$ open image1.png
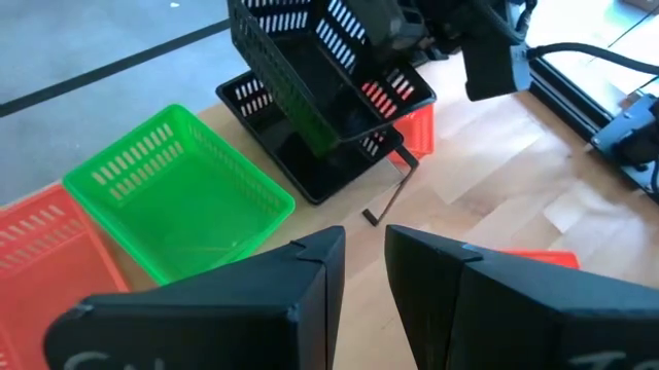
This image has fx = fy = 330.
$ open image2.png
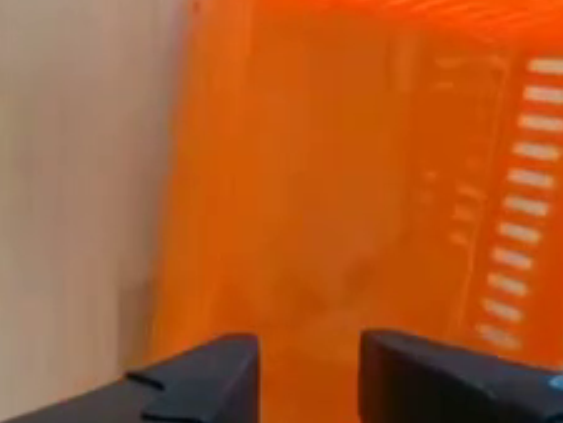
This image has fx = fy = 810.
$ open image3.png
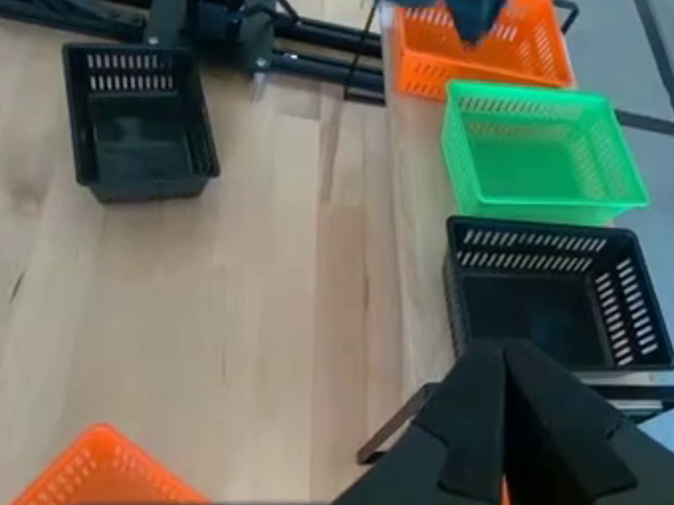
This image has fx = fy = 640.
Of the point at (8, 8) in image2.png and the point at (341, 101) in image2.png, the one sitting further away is the point at (341, 101) in image2.png.
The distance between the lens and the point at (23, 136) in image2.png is 0.18 m.
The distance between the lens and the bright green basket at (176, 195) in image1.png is 0.32 m.
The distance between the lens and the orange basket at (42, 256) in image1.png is 0.30 m.
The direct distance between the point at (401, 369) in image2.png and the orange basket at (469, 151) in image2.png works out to 0.15 m.
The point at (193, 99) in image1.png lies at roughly 1.53 m from the camera.
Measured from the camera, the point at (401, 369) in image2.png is 0.09 m away.
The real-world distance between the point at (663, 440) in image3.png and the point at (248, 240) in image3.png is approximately 1.35 m.
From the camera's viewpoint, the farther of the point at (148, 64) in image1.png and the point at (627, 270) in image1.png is the point at (148, 64) in image1.png.
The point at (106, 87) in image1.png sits 1.49 m from the camera.
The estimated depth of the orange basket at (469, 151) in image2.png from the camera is 0.23 m.
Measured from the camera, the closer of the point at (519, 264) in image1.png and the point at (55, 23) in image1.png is the point at (519, 264) in image1.png.
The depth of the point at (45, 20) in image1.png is 1.61 m.
